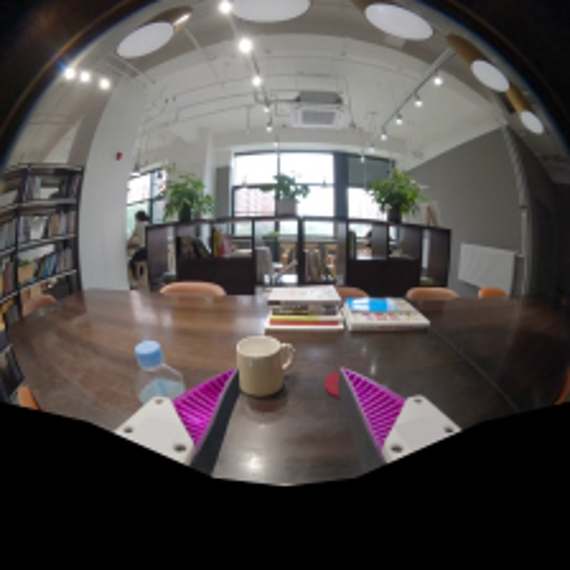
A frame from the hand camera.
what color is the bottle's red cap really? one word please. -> blue
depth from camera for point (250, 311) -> ~82.5 centimeters
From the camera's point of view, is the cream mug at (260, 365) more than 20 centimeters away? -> Yes
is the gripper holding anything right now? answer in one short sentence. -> no, its fingers are open and not holding anything.
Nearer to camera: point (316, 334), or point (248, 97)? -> Point (316, 334)
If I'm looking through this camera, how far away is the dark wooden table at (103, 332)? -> ~55.2 centimeters
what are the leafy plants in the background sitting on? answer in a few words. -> on top of the dark shelves
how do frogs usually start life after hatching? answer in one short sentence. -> most frogs start out as tadpoles living in water.
